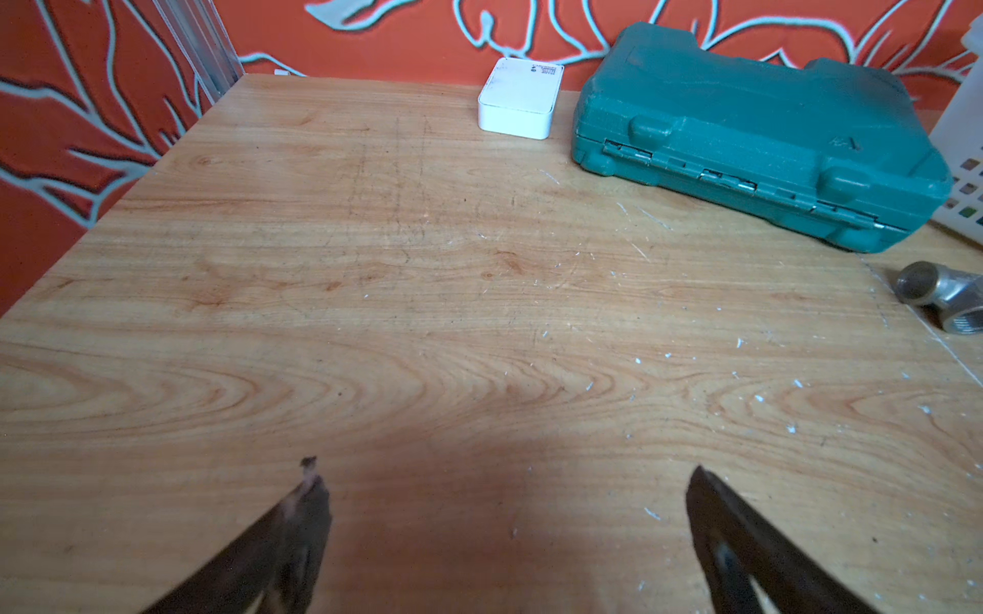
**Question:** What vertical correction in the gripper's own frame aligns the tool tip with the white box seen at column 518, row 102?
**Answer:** 9.5 centimetres up

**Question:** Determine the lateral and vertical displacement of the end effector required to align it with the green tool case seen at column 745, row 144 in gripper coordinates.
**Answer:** 16.8 centimetres to the right, 7.0 centimetres up

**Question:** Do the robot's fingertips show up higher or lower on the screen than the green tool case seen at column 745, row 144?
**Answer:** lower

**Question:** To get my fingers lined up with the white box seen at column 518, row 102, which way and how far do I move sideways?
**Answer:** 2.0 centimetres to the right

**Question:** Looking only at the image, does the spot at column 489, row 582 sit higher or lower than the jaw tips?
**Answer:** lower

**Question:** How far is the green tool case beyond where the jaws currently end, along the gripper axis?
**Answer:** ~18.9 centimetres

